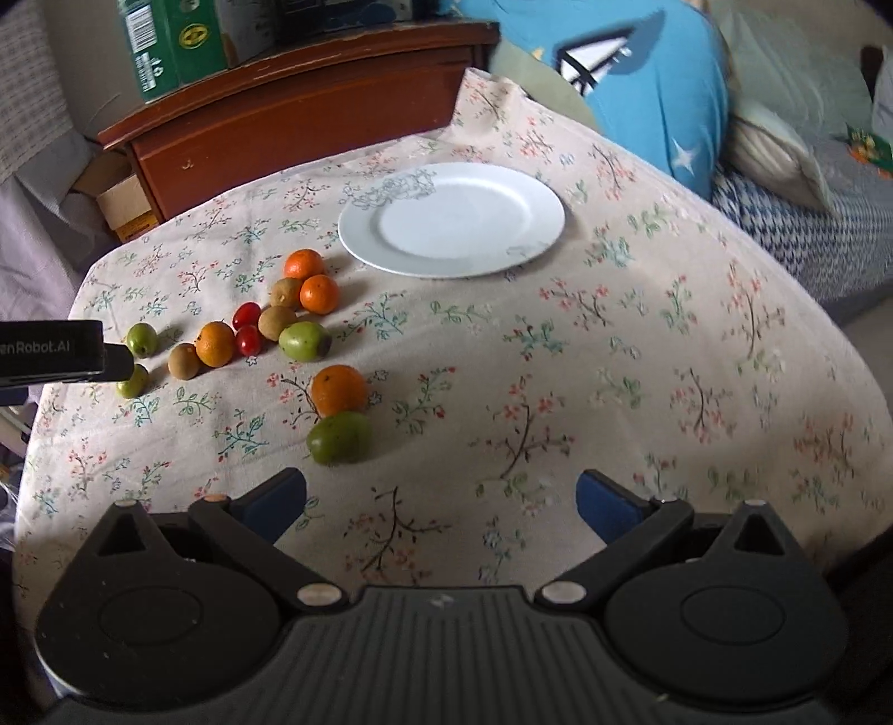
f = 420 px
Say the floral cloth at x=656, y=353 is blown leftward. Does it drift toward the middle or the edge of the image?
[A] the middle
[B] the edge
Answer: [A] the middle
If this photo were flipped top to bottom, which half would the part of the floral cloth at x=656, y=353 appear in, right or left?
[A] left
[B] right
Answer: [B] right
